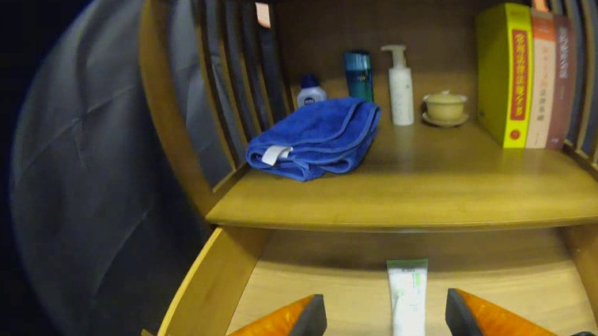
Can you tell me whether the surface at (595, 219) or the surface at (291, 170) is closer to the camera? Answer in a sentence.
In the depth comparison of the surface at (595, 219) and the surface at (291, 170), the closer one is the surface at (595, 219).
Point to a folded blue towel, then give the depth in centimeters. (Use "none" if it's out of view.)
(316, 137), 37.3 cm
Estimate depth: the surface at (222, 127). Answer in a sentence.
The camera sees the surface at (222, 127) at a depth of 39.2 cm.
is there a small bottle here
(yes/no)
yes
